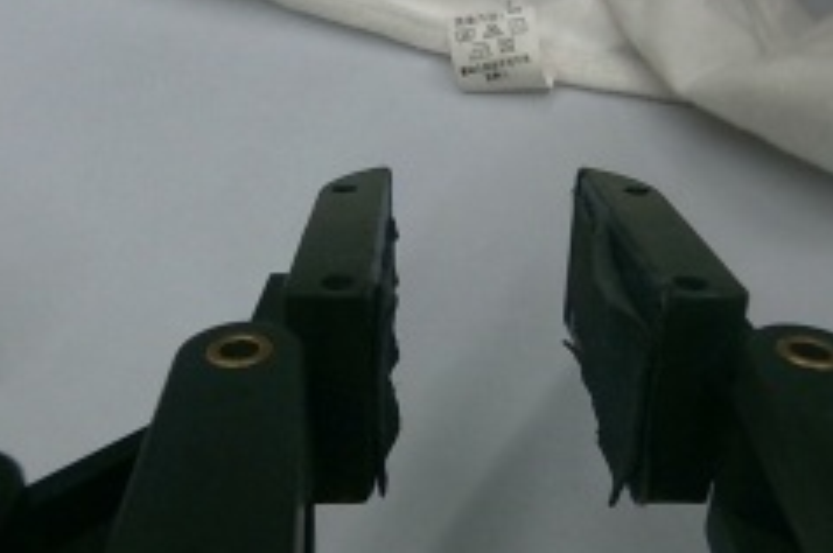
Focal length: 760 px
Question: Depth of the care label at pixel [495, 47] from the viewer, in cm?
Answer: 17.7 cm

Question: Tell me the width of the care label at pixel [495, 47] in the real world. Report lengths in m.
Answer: 0.021 m

